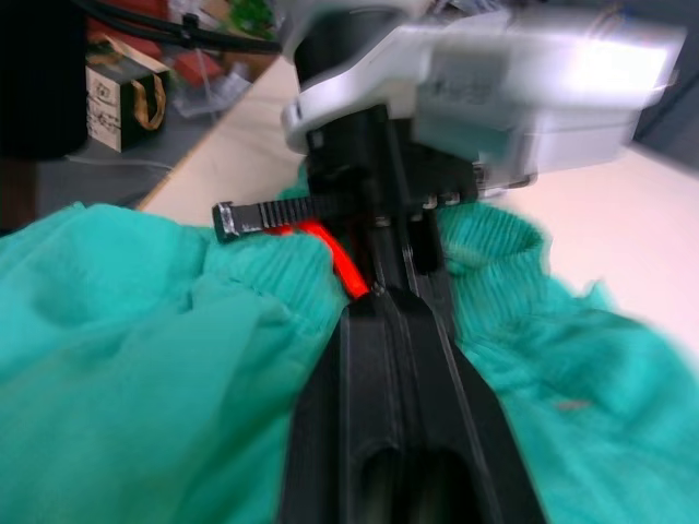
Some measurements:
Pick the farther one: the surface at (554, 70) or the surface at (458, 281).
The surface at (458, 281).

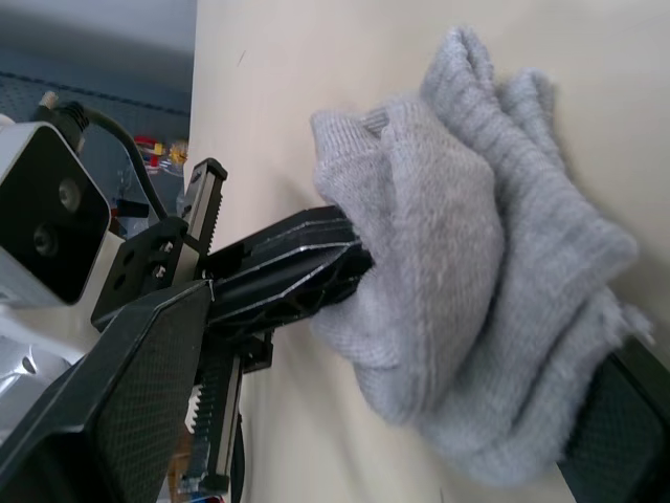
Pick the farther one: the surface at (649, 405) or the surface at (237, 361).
The surface at (237, 361).

